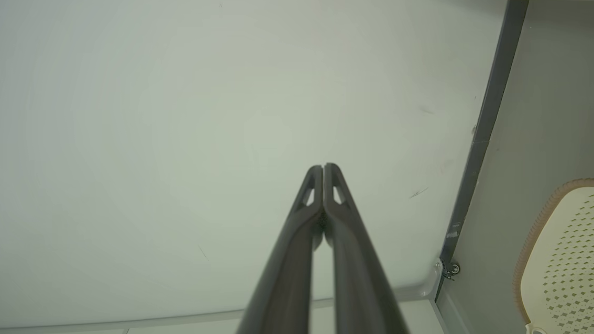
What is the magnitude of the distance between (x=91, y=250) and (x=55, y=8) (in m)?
0.634

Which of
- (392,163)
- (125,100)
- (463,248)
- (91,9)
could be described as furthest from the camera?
(463,248)

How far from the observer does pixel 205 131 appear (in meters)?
0.573

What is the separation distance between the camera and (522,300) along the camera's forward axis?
403 mm

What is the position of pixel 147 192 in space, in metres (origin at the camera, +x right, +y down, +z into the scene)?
(-0.369, 0.062, 0.657)

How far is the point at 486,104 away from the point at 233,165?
606 mm

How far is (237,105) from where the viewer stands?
1.783ft

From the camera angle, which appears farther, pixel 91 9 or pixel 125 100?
pixel 125 100

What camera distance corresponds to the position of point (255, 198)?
69.2 centimetres

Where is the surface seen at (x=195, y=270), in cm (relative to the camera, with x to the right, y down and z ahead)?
(-32.3, 33.2, 84.7)

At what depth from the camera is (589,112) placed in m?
0.374

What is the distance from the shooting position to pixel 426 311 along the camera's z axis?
896mm

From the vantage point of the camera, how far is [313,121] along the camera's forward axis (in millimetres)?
573

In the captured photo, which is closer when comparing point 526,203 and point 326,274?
point 526,203

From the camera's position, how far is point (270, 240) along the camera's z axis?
31.04 inches

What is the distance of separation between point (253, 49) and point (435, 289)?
0.963 m

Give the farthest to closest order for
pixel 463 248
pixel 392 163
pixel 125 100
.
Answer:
1. pixel 463 248
2. pixel 392 163
3. pixel 125 100

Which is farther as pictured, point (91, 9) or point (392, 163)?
point (392, 163)

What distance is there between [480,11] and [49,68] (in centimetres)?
81.2

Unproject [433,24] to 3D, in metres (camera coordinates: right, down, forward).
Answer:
(0.258, -0.270, 0.468)

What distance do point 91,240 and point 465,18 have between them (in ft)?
3.453

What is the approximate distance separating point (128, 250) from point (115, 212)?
150mm

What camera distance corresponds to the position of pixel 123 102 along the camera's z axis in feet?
1.723
